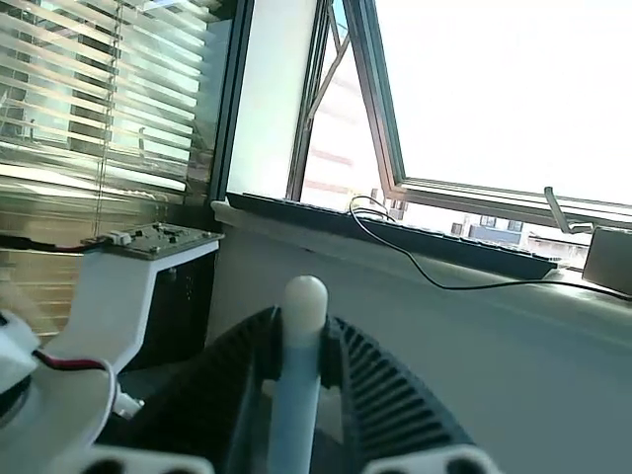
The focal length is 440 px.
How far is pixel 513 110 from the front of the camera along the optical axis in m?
0.848

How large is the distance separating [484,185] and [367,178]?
0.268 metres

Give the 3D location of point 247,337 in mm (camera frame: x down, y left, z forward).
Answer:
(25, 21, 114)

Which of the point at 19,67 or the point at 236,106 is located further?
the point at 236,106

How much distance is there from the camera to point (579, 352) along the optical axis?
15.79 inches

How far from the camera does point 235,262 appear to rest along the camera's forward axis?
756 mm

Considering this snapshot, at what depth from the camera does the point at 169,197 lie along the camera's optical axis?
740 mm

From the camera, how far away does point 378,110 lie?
102.9cm

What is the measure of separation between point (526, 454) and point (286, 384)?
40.3 centimetres

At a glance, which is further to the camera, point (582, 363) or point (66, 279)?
point (66, 279)

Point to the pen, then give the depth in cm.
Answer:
(303,301), 12.2 cm

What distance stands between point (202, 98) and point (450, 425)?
74.2 centimetres

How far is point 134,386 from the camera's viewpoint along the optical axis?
0.648 m

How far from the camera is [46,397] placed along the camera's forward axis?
0.137 metres

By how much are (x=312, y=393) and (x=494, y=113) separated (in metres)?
0.871

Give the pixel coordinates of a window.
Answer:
(495,89)

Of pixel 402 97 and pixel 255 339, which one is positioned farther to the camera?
pixel 402 97

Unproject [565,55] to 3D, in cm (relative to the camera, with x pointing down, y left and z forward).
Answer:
(-29.9, -39.0, 73.3)

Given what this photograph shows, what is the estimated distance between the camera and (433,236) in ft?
1.533
